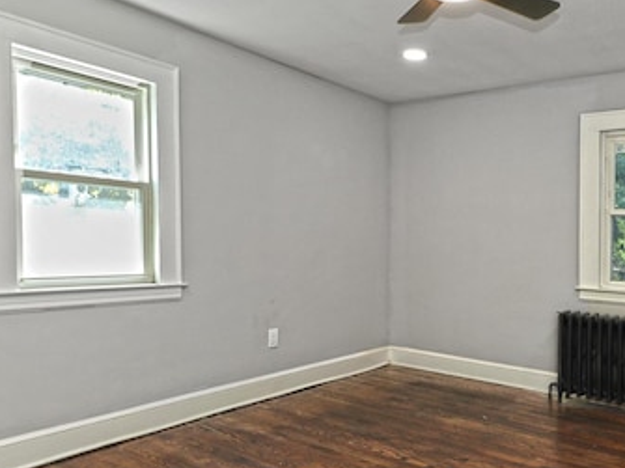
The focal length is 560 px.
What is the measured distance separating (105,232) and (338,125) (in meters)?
2.27

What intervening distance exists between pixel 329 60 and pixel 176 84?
1159 millimetres

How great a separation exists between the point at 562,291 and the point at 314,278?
205cm

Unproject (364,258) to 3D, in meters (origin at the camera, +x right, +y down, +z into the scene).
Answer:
(0.51, 0.24, 5.24)

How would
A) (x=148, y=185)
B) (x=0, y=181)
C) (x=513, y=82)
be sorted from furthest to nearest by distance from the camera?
(x=513, y=82)
(x=148, y=185)
(x=0, y=181)

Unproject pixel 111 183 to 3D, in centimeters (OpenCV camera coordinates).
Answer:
(-117, -28, 353)

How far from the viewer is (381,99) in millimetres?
5398

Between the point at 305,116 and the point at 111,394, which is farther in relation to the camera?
the point at 305,116

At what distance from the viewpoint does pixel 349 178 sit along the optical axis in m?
5.11

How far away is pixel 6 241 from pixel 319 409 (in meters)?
2.22

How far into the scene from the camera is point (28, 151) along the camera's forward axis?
3186 millimetres

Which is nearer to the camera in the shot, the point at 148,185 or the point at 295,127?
the point at 148,185

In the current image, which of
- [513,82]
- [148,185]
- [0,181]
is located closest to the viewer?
[0,181]

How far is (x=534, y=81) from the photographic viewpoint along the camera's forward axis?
4481mm

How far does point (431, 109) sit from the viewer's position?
5.22m

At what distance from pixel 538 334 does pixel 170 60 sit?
3.40m

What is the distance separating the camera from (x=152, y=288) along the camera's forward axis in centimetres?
360

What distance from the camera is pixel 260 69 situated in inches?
170

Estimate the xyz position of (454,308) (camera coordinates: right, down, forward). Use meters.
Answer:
(1.32, 0.69, 4.99)

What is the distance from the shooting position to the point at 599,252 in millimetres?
4142

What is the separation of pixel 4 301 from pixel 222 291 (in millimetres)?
1381

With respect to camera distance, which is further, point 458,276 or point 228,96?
point 458,276

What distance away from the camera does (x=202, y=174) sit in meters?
3.92
